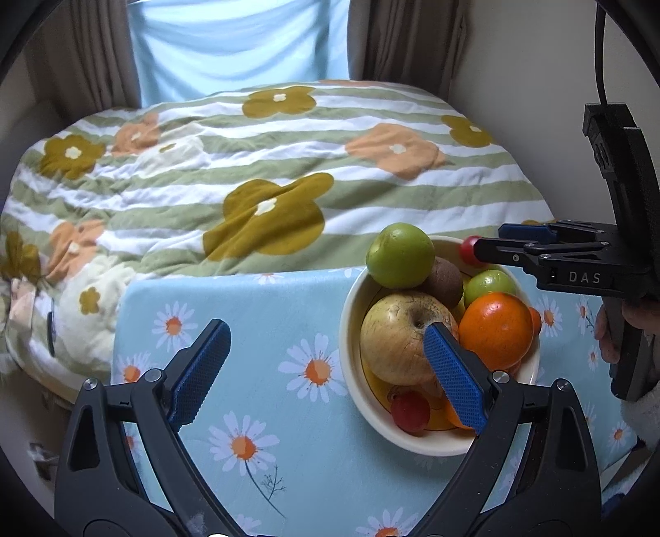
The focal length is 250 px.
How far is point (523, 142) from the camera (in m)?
0.723
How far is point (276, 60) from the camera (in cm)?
100.3
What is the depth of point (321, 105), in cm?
76.7
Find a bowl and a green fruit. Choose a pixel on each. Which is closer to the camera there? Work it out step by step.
Bowl: at (448, 443), depth ≈ 13.8 cm
Green fruit: at (402, 254), depth ≈ 17.1 cm
Comparison: 13.8 < 17.1
Closer: bowl
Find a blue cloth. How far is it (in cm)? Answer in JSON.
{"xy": [305, 459], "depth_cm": 15.3}
